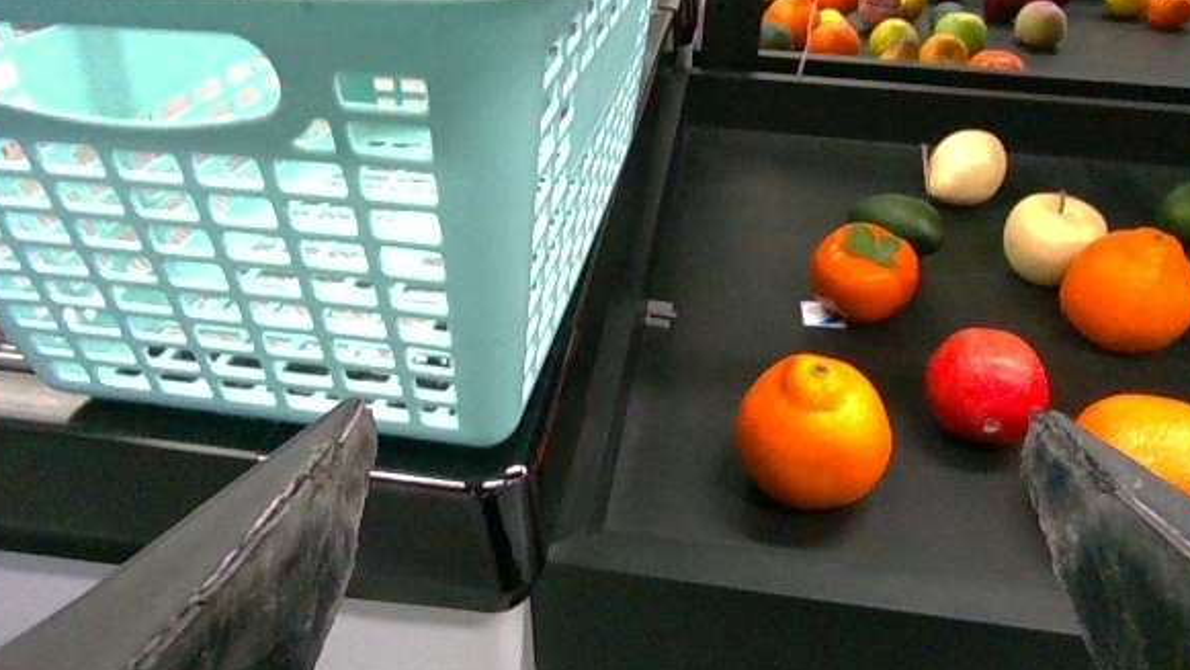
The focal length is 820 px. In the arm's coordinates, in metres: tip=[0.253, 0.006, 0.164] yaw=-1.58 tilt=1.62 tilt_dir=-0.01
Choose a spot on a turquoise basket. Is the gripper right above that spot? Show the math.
Turquoise basket: at (320, 130)
Going straight down, the gripper lands: below the picture
Offset right in the picture ≈ -0.094 m
Offset up in the picture ≈ 0.140 m
Picture right, in the arm's axes = (cos(yaw), sin(yaw)) = (cos(-1.58), sin(-1.58)) = (-0.009, -1.000)
Picture up, in the arm's axes = (-sin(yaw), cos(yaw)) = (1.000, -0.009)
Move = offset right × picture right + offset up × picture up = -0.094 × (-0.009, -1.000) + 0.140 × (1.000, -0.009) = (0.141, 0.093) m
New position = tip + move = (0.253, 0.006) + (0.141, 0.093) = (0.394, 0.099) m
Length of the move = √(0.141² + 0.093²) = 0.169 m
Lined up (within 0.02 m)? 0.169 ≥ 0.02, so no
